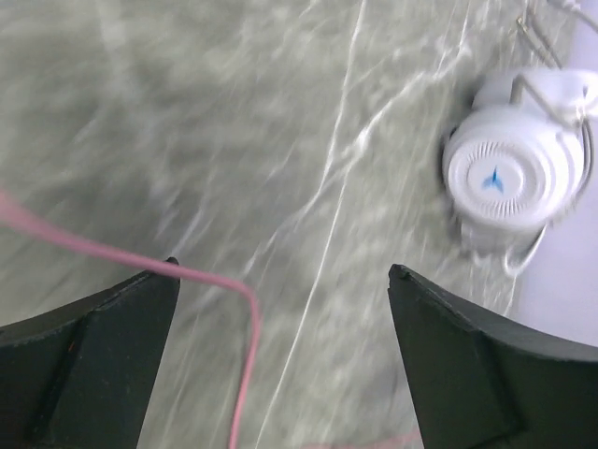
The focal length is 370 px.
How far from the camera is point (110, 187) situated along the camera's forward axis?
16.0cm

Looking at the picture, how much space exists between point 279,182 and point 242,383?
0.426ft

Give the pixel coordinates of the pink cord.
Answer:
[253,327]

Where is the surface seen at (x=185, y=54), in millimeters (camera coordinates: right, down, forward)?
(-52, -79, 167)

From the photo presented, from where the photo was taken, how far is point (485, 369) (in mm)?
72

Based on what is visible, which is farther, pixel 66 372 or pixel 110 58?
pixel 110 58

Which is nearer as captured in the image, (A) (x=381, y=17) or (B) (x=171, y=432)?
(B) (x=171, y=432)

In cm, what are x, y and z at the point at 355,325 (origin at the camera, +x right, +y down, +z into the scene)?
(4.7, 8.0, 29.5)

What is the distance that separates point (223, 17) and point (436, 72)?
186 millimetres

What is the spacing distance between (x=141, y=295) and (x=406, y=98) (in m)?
0.24

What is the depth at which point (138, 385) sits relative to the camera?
114mm

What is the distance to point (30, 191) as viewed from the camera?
14.3 centimetres

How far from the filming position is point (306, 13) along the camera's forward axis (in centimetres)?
20.2

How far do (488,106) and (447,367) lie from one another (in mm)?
256

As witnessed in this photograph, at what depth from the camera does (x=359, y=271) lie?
0.28 m

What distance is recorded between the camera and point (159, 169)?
17.2cm

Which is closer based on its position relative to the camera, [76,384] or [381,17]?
[76,384]

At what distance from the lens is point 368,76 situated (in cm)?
24.3
